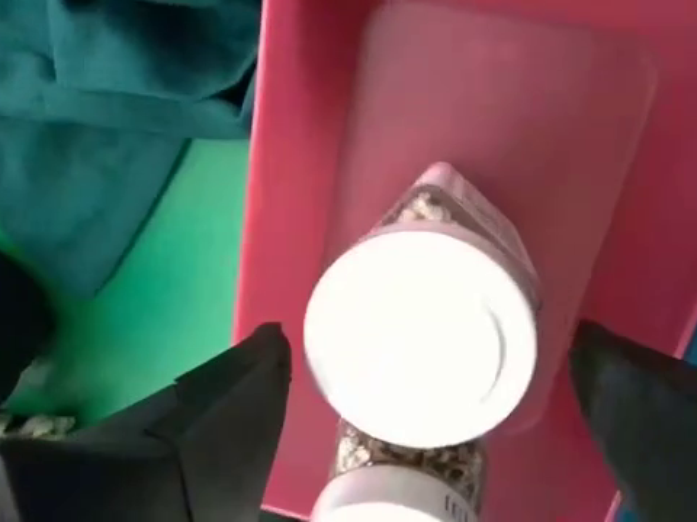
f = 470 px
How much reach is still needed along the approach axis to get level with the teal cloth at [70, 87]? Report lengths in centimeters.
Looks like 7.8 centimeters.
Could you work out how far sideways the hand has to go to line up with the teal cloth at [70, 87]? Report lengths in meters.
0.121 meters to the left, approximately.
